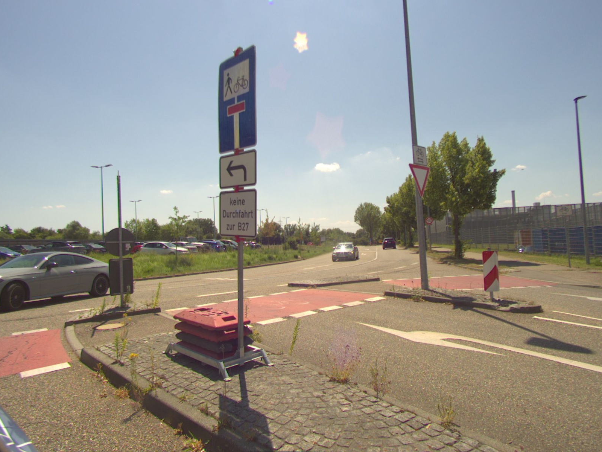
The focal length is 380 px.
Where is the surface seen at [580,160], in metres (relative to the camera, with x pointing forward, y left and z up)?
(17.62, -12.84, 2.93)

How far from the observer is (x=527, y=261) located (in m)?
20.0

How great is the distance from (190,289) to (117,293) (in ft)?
7.80

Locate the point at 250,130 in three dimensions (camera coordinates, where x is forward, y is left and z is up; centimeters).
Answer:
(340, 46, 84)

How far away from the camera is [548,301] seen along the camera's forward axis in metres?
7.56

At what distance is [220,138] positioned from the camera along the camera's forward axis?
12.4 feet

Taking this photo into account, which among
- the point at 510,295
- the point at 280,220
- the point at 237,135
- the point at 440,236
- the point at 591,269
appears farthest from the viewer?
the point at 440,236

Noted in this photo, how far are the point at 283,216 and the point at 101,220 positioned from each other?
147 ft

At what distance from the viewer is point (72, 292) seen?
1071cm

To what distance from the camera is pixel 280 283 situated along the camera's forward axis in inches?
519

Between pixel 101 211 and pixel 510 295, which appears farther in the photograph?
pixel 101 211

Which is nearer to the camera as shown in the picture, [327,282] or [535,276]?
[327,282]

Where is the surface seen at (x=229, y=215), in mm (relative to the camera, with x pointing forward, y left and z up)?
(3600, 689, 101)

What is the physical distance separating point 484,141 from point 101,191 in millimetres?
39055

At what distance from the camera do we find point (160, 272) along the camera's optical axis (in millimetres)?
22114

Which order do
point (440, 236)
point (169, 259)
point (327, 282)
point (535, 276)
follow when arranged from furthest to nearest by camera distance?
point (440, 236) > point (169, 259) > point (535, 276) > point (327, 282)

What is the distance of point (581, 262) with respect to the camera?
58.1ft

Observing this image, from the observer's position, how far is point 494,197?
70.5 ft

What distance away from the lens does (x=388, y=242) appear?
178 ft

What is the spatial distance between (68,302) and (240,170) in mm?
9229

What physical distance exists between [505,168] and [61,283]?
21.4 metres

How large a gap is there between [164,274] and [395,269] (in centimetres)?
1311

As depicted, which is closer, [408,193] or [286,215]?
[286,215]
